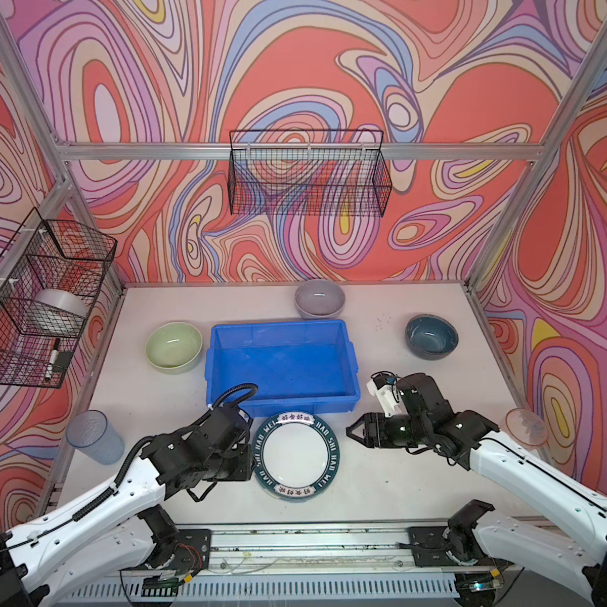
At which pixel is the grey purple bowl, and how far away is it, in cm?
(319, 298), 115.7 cm
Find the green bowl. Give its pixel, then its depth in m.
(171, 347), 1.053 m
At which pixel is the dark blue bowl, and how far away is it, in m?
(430, 337), 1.090 m
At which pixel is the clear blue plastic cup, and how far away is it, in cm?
(104, 442), 75.6 cm
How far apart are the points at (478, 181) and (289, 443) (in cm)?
86.6
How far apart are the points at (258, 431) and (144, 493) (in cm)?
39.3
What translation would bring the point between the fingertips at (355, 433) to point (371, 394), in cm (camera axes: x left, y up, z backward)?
-2.7, 9.0, 3.2
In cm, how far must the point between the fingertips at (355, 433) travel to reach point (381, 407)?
10.8
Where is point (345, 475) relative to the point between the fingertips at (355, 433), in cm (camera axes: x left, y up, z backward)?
1.4, -10.8, -3.9
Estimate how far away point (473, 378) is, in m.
1.019
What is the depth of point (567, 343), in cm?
85.6
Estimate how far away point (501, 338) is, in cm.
114.2
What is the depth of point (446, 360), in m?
1.030
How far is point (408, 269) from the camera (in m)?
1.262
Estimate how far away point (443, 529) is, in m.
0.766
